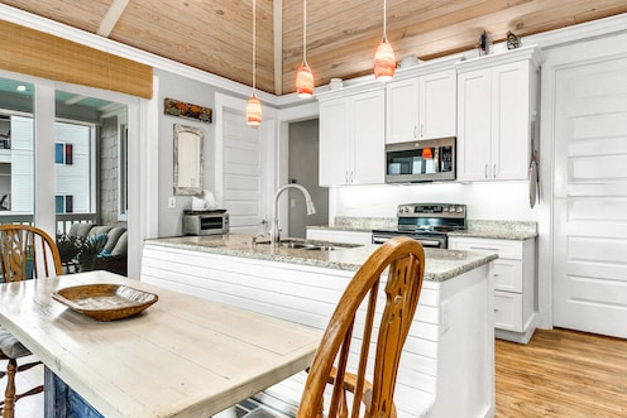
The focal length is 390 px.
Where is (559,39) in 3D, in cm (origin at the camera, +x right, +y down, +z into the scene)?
(218, -150, 349)

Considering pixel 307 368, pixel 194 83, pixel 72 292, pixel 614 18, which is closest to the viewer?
pixel 307 368

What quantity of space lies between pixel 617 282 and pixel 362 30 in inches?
127

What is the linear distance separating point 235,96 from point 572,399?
167 inches

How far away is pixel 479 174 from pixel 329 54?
6.86ft

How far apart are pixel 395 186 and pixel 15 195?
3.60 m

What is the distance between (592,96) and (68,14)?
4.48 m

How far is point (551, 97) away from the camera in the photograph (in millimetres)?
3616

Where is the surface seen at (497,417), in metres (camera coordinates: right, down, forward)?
(1.02, 1.15, 2.18)

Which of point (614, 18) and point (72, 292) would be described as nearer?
point (72, 292)

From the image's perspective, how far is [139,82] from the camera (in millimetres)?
3721

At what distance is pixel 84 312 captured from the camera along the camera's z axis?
1364mm

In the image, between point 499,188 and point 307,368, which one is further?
point 499,188

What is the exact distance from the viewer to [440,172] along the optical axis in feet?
12.5

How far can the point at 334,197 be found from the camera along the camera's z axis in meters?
5.06

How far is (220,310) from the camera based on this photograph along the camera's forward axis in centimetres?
159

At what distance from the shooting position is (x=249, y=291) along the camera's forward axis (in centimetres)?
227

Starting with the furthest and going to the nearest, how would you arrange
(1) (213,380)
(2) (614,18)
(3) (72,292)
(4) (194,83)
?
(4) (194,83) > (2) (614,18) > (3) (72,292) > (1) (213,380)

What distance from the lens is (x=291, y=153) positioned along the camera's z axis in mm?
5862

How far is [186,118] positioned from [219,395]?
3.71 meters

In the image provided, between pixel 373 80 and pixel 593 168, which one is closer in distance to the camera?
pixel 593 168

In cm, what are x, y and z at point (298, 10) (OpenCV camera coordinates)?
(-14, -194, 384)

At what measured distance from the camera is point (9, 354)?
1.80 metres
